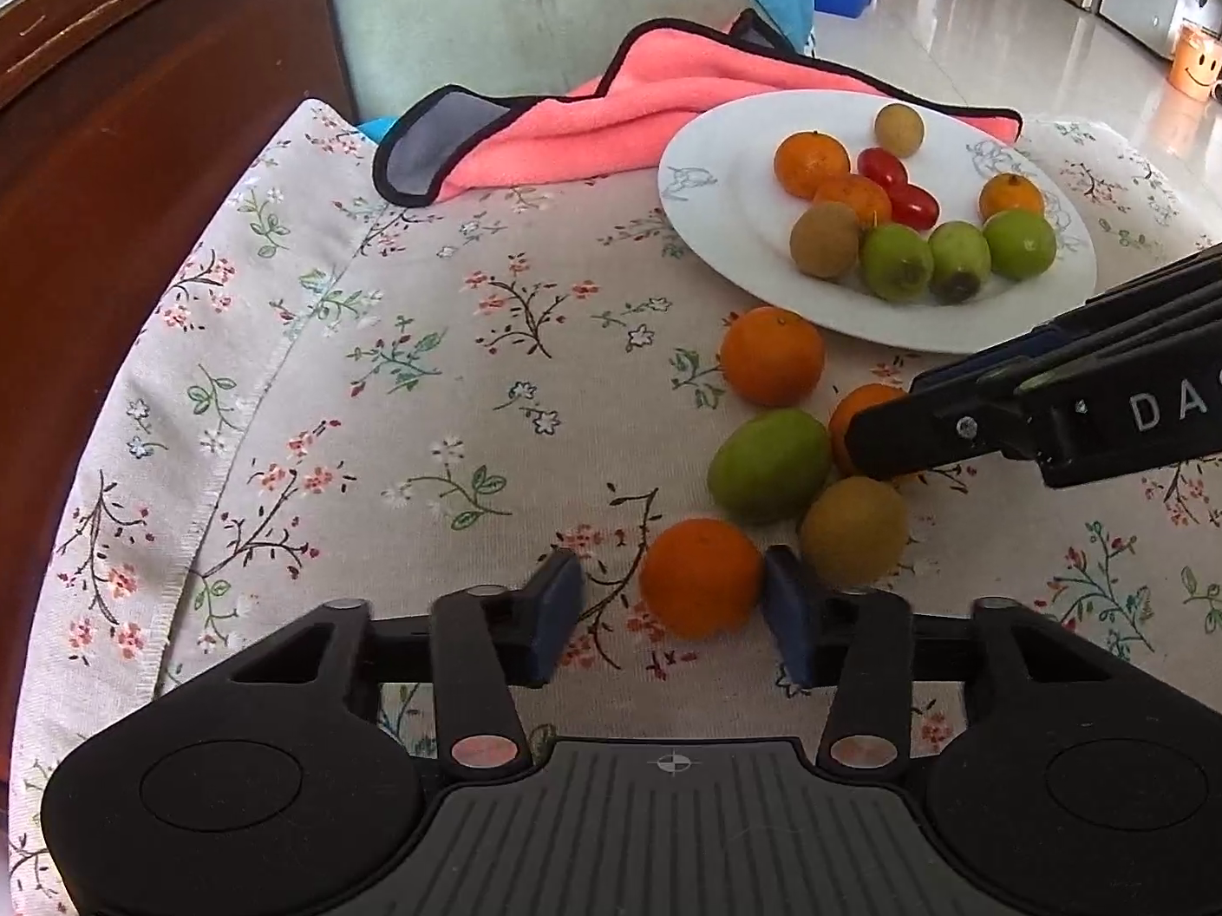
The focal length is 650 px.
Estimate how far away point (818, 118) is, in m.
0.320
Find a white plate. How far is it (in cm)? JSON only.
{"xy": [736, 216], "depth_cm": 26.2}
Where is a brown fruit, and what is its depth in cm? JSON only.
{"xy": [853, 533], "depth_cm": 15.6}
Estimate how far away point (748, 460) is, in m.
0.170
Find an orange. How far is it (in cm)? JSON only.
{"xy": [702, 576], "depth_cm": 14.8}
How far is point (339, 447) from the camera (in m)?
0.196
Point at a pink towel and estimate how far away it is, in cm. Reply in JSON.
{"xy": [641, 112], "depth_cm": 30.4}
